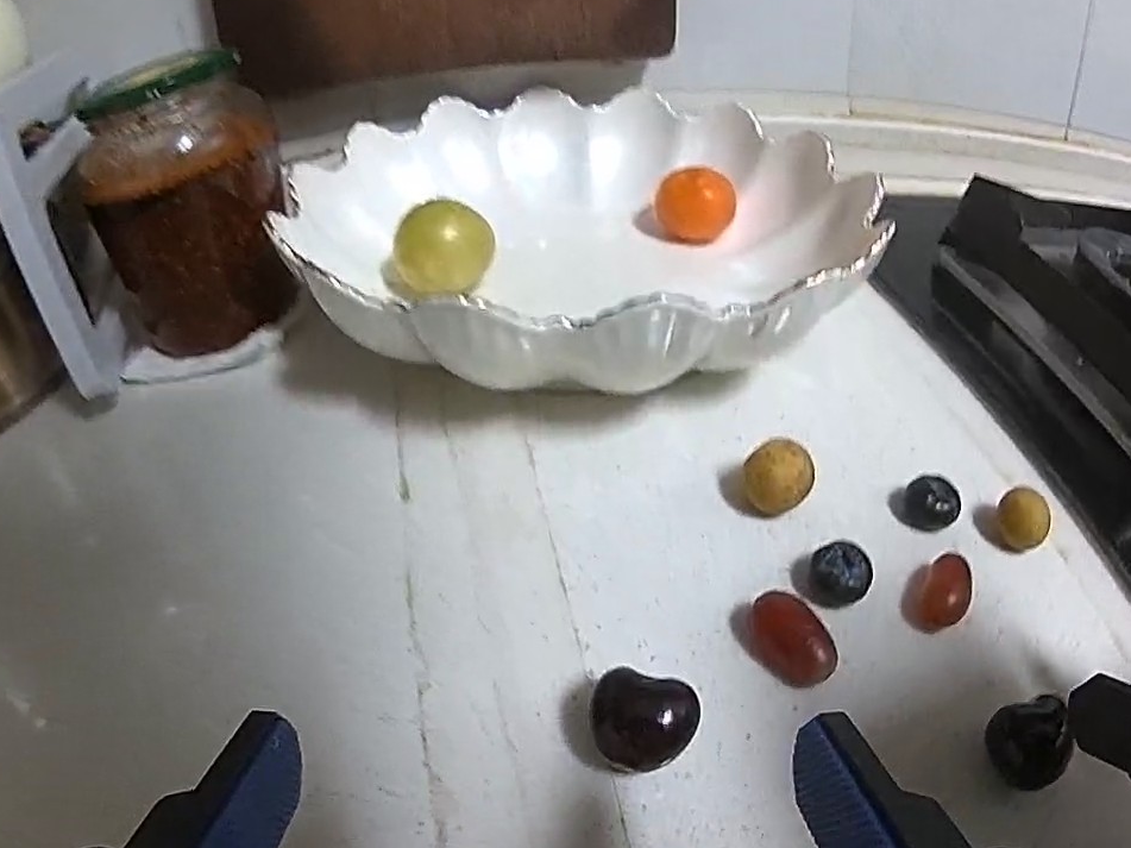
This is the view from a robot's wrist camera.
Input: Turning the picture 90 degrees anticlockwise into portrait, which half would hold the jar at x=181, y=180, the bottom or top?
Output: Bottom.
Input: Is the list [the dark cherry at x=643, y=722, the jar] already sorted by image x from smallest to largest, with x growing rightward?
Output: No.
Input: If the camera's far clipping plane were pulled steadily inward, which of the dark cherry at x=643, y=722 or the jar would get clipped first?
Output: The jar.
Input: If you rotated this photo by 180 degrees, would the dark cherry at x=643, y=722 be the lower of the two, compared with the jar?
Output: No.
